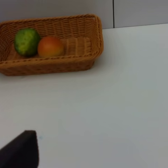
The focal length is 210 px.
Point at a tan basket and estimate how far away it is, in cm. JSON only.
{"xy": [78, 63], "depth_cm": 48.7}
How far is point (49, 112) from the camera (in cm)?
44.6
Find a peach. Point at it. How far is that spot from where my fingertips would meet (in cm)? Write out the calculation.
Where the fingertips would meet: pixel (110, 139), depth ≈ 12.0 cm
Peach: pixel (50, 46), depth ≈ 50.2 cm
Ahead = object depth − fingertip depth = 50.2 − 12.0 = 38.2 cm
Right of the fingertips ≈ -12.7 cm
Down from the fingertips ≈ -12.2 cm
Straight-line distance = √(ahead² + right² + down²) = √(38.2² + (-12.7)² + (-12.2)²) = 42.1 cm
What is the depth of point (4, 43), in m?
0.559
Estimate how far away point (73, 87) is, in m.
0.490
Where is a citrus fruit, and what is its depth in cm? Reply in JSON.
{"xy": [27, 41], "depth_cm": 50.6}
